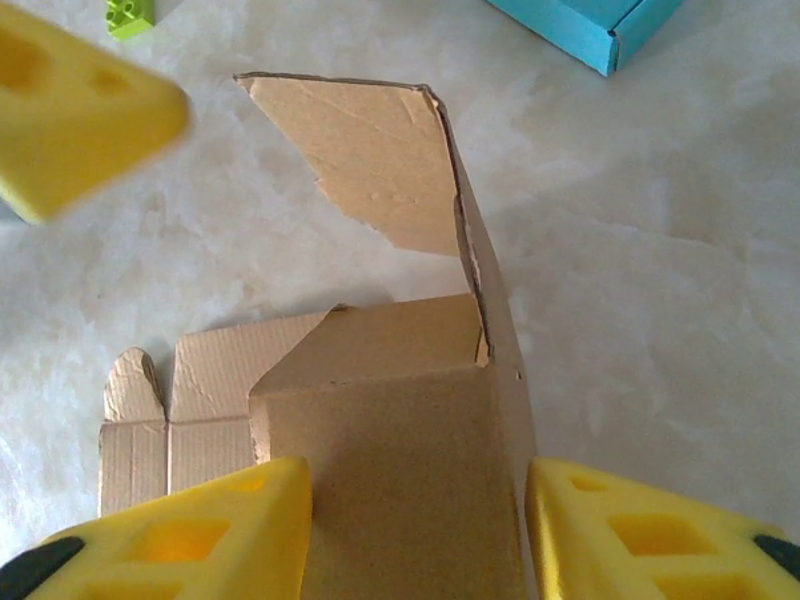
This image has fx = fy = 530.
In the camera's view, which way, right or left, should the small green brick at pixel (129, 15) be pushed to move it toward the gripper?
right
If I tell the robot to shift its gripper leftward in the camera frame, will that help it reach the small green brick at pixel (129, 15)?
yes
